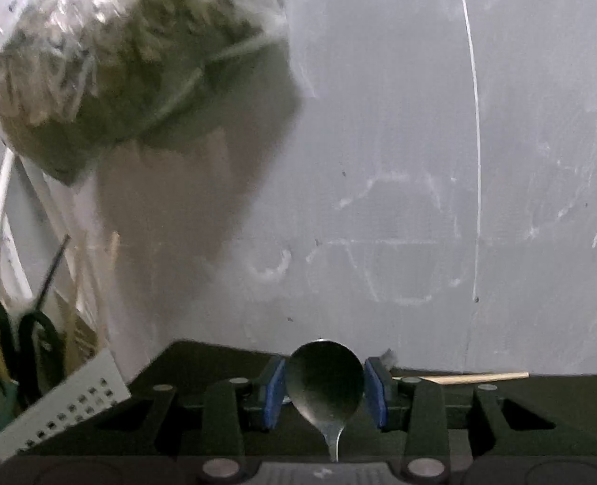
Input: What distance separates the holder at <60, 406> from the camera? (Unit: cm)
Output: Roughly 14.6cm from the viewpoint.
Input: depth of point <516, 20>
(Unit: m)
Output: The camera is 0.201m from point <516, 20>.
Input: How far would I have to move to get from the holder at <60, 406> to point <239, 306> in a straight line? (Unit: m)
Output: It comes to 0.248m.
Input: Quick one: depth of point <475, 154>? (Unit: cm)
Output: Somewhere near 25.2cm.
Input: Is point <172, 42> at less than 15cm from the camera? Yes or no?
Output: no
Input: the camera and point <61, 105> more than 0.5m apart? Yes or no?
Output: no
